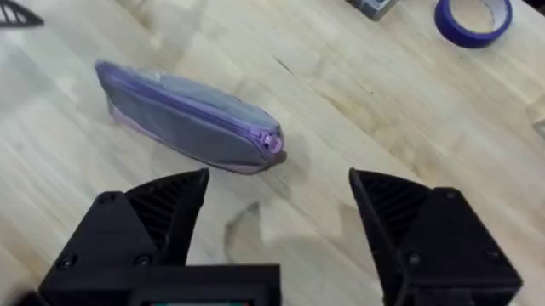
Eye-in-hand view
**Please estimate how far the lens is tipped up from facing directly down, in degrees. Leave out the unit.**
11

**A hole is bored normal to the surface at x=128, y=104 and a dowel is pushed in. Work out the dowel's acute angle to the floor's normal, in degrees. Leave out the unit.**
72

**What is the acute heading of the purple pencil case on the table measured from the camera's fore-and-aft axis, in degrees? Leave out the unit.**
66

